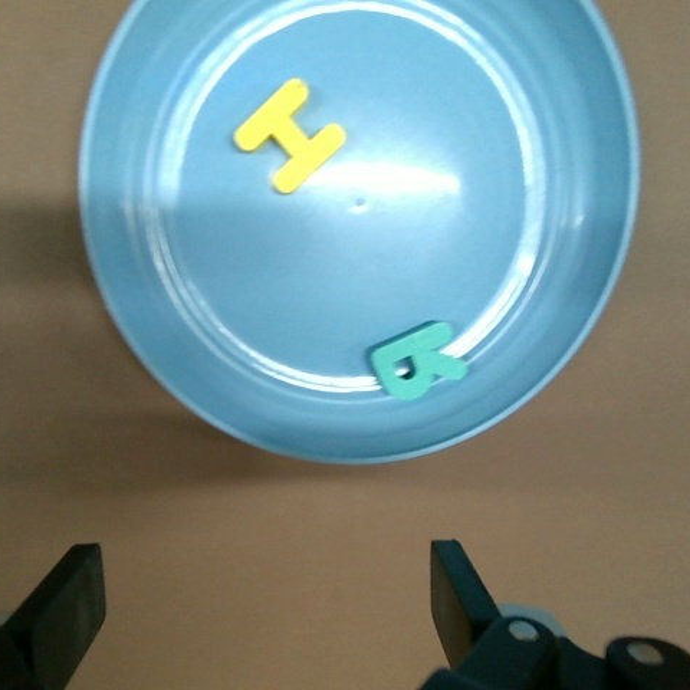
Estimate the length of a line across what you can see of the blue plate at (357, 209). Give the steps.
True size: about 19.4 cm
Edges: (86, 231), (630, 231)
Size in the image = 630 - 86 = 544 px
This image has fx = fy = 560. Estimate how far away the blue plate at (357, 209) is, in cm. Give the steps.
Distance from the camera = focal length * true size / size in the image = 560 * 19.4 / 544 = 20.0 cm
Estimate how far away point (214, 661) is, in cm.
26.2
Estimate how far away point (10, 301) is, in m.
0.215
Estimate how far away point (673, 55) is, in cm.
21.4
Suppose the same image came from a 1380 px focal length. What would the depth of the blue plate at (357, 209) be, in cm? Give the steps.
Distance from the camera = focal length * true size / size in the image = 1380 * 19.4 / 544 = 49.2 cm
